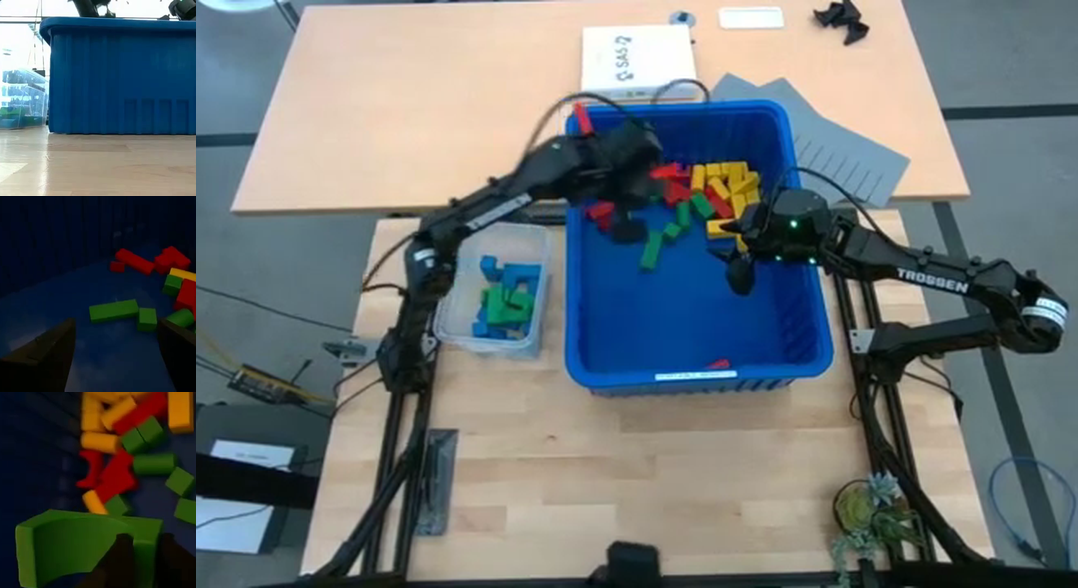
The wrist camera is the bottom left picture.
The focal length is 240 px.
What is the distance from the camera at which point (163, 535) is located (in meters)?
0.098

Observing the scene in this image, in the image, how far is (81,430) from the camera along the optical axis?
41.7 centimetres

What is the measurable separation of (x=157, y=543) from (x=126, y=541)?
0.012 metres

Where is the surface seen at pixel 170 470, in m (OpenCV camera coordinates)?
(0.103, -0.028, 0.333)

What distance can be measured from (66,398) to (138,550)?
34.3 centimetres

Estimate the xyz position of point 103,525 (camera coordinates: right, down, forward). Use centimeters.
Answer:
(0.3, 1.7, 11.6)

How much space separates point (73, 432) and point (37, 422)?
0.076m

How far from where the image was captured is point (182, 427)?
334 millimetres

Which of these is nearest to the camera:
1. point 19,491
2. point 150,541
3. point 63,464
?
point 150,541

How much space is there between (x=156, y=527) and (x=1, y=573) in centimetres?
24.5

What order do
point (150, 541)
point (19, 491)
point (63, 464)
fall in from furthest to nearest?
point (63, 464), point (19, 491), point (150, 541)

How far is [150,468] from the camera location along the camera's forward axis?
34.7cm

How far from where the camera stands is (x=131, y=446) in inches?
14.40

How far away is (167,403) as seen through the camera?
0.347m

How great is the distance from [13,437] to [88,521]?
22.8cm

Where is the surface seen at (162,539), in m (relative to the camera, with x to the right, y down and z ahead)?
(0.026, 0.020, 0.094)

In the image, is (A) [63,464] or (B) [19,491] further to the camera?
(A) [63,464]

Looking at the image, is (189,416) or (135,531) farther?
(189,416)

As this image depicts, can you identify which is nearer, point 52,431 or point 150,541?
point 150,541

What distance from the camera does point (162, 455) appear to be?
13.50 inches

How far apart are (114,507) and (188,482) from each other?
0.117 metres

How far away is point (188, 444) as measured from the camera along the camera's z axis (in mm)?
348

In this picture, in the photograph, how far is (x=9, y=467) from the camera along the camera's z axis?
30.4 centimetres
